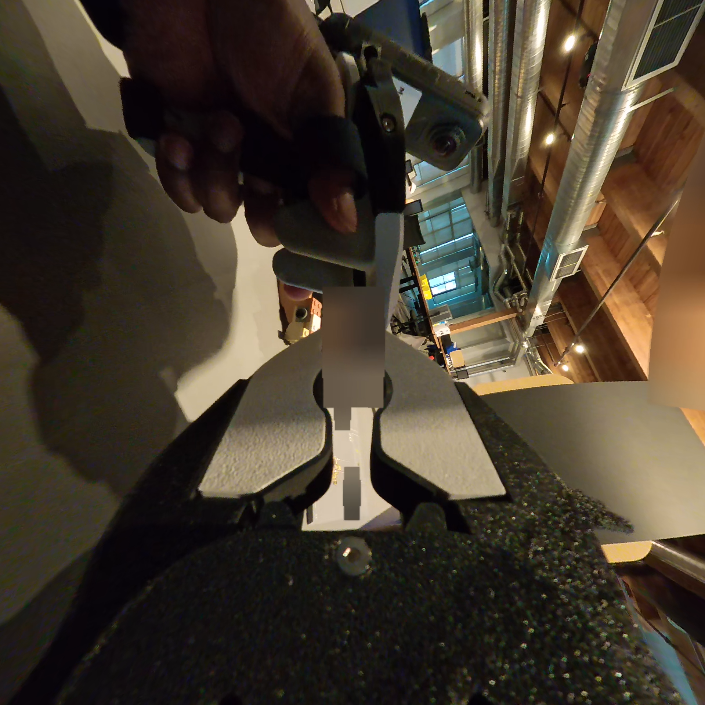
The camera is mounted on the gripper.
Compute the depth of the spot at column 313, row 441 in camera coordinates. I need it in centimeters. 7.4 cm.
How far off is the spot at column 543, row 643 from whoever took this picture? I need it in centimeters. 4.1 cm.
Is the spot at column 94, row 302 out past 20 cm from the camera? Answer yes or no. No.
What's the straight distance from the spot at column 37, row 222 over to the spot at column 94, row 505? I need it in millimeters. 117 mm.
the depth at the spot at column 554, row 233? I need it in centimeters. 391.7 cm.
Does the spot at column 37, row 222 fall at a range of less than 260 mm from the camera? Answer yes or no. Yes.
